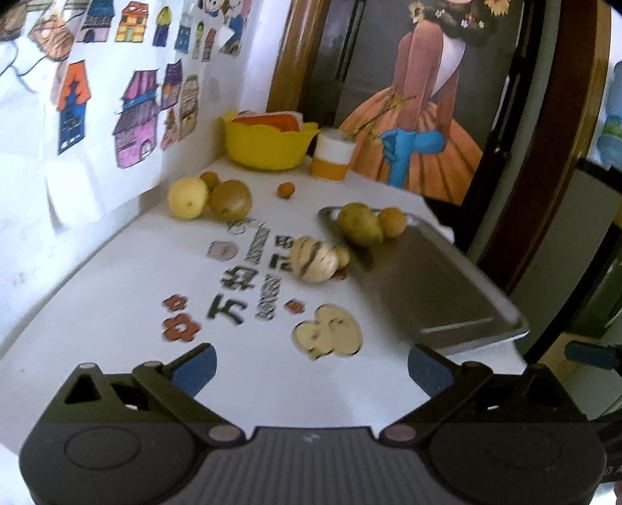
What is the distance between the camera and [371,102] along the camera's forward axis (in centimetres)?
87.8

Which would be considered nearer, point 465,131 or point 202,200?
point 202,200

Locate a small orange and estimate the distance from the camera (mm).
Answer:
(392, 222), 425 mm

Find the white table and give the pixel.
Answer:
[107, 300]

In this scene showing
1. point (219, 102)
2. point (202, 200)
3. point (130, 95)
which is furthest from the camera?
point (219, 102)

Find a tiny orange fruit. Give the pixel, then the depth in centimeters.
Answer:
[286,190], 48.4 centimeters

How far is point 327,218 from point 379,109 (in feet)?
2.133

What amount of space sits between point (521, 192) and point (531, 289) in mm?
374

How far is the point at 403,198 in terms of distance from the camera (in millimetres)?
661

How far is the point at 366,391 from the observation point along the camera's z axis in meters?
0.208

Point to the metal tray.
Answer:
(451, 284)

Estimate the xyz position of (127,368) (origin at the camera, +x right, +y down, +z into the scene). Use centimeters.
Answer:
(-13.0, 8.0, 17.2)

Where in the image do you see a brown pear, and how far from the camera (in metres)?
(230, 200), 0.357 metres

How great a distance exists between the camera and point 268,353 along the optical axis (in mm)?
220

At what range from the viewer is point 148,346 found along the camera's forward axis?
7.62 inches

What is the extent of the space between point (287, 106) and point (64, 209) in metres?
0.597

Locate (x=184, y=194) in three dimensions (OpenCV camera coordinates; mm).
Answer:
(-153, -73, 338)

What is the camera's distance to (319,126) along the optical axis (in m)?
0.912

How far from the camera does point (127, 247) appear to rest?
0.287 meters

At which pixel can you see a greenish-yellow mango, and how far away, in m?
(357, 229), 0.379 m

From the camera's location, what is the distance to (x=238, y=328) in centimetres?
23.5

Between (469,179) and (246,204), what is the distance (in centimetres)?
100.7

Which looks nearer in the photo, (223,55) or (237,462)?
(237,462)
